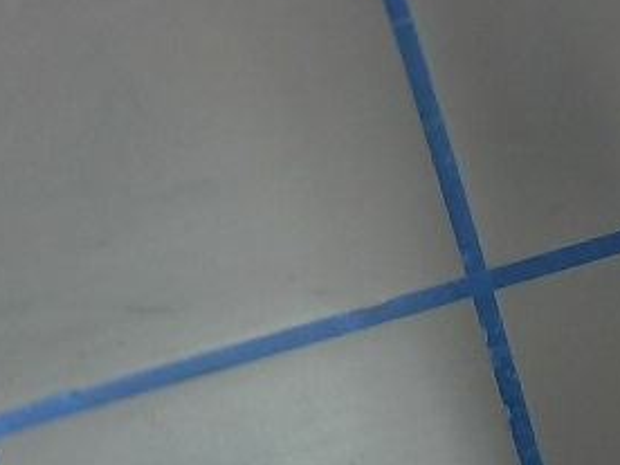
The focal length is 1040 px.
Query: If you measured straight from the surface at (356, 313) to the surface at (423, 160) with a ruler, what would you get (metres)?
Result: Approximately 0.075 m.
Query: Where along the depth axis is the surface at (225, 409), counting from the camera (metres)?
Result: The camera is 0.476 m from the surface at (225, 409).
Query: From the camera's point of view, is the surface at (582, 353) more than 0.23 m away? Reply YES or NO.
Result: YES
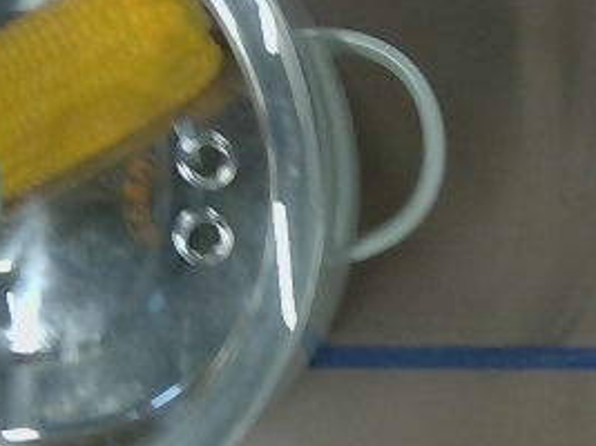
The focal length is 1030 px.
Query: If you measured straight from the surface at (318, 52) to the surface at (54, 157) with a ruler, what would you get (metres)?
Result: Approximately 0.091 m.
Query: Where along the depth axis is the surface at (469, 219), counting from the camera (metres)?
Result: The camera is 0.418 m from the surface at (469, 219).
Query: From the camera's point of view, is the surface at (143, 259) more than 0.83 m away? Reply YES or NO.
Result: NO
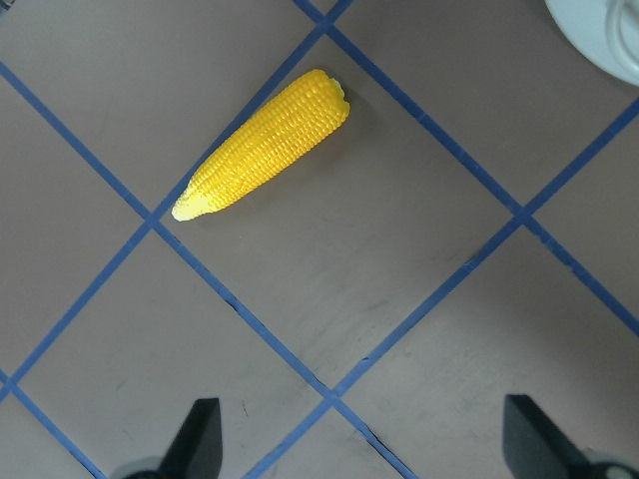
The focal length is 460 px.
Query: If you measured straight from the surface at (166, 292) to the surface at (92, 107) with a ruler, what would you get (metres)?
Result: Approximately 0.189 m.
Query: Where along the depth axis is the surface at (430, 432), counting from the camera (metres)?
Result: The camera is 0.427 m from the surface at (430, 432).
Query: From the camera's point of view, is the surface at (503, 129) more than 0.7 m away? Reply YES or NO.
Result: NO
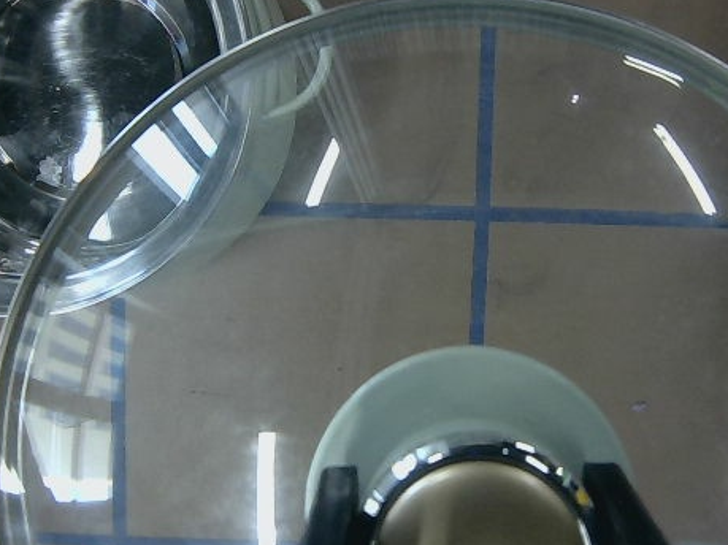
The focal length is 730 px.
Query: If you measured straight from the surface at (343, 254) to the surface at (184, 86) with a ruler, what would you get (metres)?
Result: Approximately 0.223 m.
Query: Where along the depth axis is the surface at (451, 400), counting from the camera (metres)?
Result: The camera is 0.163 m from the surface at (451, 400).
Query: From the camera's point of view, is the surface at (444, 396) more than 0.09 m away? Reply YES or NO.
Result: YES
